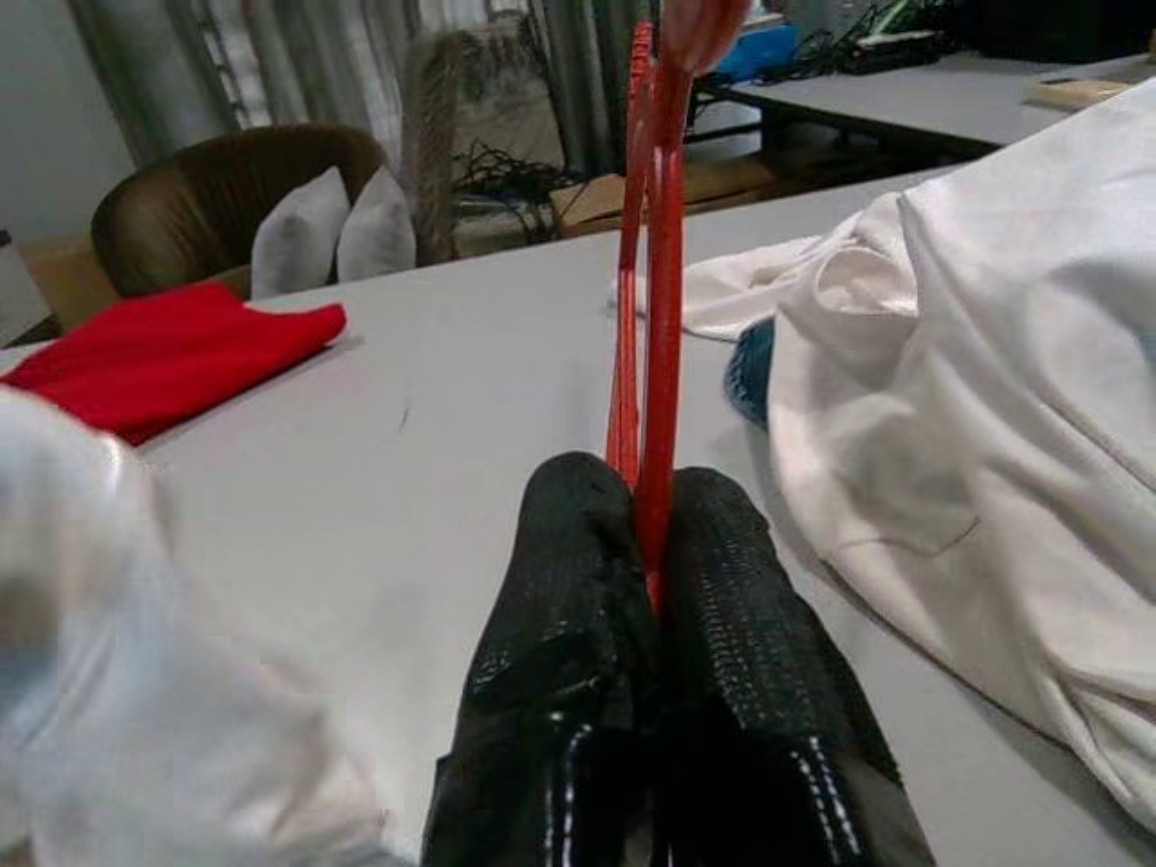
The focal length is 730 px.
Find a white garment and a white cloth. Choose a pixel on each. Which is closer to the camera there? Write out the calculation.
White garment: at (295, 244), depth ≈ 117.3 cm
White cloth: at (961, 396), depth ≈ 19.8 cm
Depths: 19.8 < 117.3
Closer to the camera: white cloth
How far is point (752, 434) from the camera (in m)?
0.331
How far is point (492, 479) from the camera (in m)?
0.336
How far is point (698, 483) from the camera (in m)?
0.086
